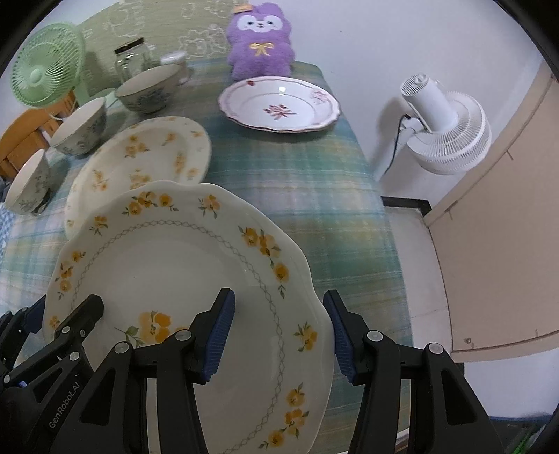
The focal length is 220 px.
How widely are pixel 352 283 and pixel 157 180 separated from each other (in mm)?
236

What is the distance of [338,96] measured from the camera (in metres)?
0.524

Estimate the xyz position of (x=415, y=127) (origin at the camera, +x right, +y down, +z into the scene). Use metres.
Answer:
(0.366, -0.297, 0.430)

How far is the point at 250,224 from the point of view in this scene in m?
0.121

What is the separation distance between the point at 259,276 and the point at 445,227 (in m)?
1.253

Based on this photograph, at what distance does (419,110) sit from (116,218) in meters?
0.606

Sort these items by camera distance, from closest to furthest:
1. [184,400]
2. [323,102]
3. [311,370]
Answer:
[184,400], [311,370], [323,102]

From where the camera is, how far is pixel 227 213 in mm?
126

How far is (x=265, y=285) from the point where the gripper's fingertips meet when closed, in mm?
17

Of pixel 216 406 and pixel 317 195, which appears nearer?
pixel 216 406

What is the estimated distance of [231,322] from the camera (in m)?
0.108

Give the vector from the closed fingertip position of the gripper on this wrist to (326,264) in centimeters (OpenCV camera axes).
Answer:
(4.3, -1.3, 6.5)

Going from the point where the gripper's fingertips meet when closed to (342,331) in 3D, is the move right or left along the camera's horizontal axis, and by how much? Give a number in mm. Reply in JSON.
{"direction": "right", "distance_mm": 26}

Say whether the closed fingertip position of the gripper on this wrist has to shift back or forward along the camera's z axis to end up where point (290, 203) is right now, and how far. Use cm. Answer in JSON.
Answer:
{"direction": "forward", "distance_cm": 9.0}

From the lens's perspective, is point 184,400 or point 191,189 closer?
point 184,400

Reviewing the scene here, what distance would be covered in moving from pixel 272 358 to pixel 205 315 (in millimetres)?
46

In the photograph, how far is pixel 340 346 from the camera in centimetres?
8.2

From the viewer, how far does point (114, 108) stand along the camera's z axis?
31.2 centimetres

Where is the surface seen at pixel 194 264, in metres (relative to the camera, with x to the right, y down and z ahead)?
(-0.055, 0.017, 0.134)

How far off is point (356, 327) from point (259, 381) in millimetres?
64

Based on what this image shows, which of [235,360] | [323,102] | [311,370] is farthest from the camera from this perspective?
[323,102]

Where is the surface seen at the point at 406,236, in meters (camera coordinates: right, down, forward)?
(0.724, -0.014, 1.063)

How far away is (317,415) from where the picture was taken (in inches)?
2.93

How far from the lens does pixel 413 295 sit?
36.55 inches

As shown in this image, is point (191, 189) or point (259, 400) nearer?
point (259, 400)

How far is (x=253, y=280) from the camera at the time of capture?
122mm
